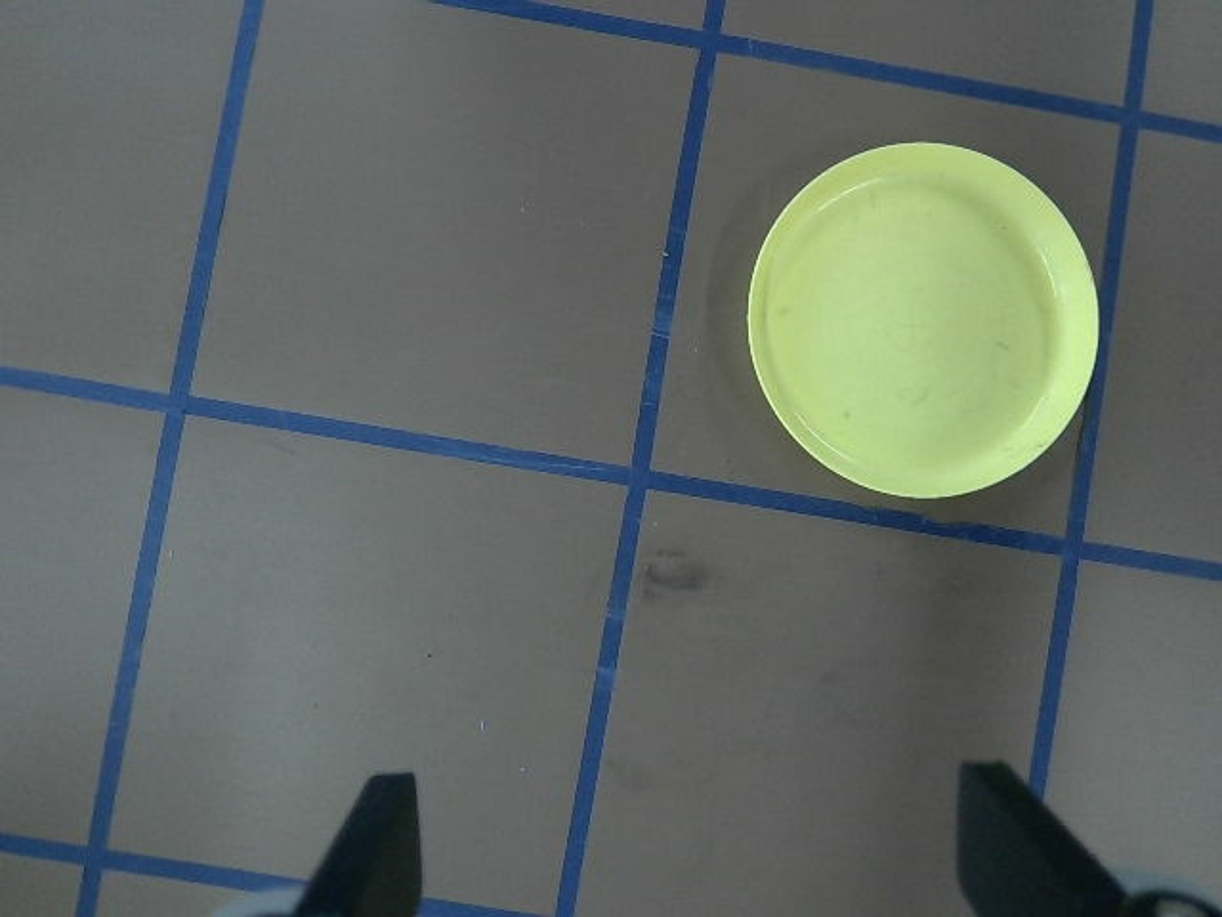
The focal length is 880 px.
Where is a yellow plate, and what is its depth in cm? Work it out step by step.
Position in the image: (923, 314)
Edges: (923, 144), (923, 495)
Apparent size = 495 - 144 = 351 px
Real size: about 18.3 cm
Distance from the camera = focal length * real size / apparent size = 880 * 18.3 / 351 = 45.9 cm
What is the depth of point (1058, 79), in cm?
48.0
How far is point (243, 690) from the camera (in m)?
0.458
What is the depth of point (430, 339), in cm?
46.5
